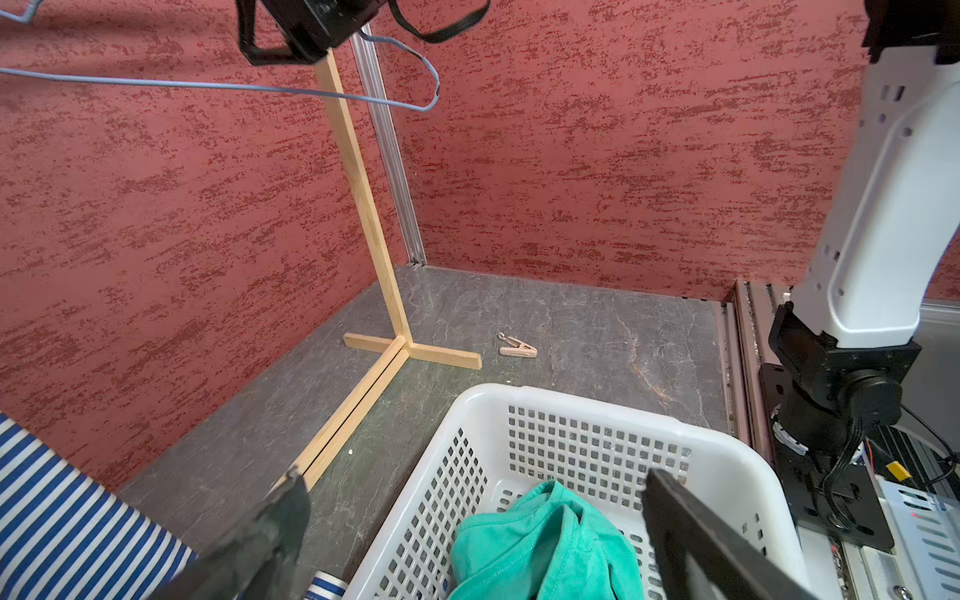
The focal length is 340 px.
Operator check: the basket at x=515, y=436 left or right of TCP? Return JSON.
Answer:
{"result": "right"}
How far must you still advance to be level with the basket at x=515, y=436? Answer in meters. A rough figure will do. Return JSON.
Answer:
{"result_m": 0.19}
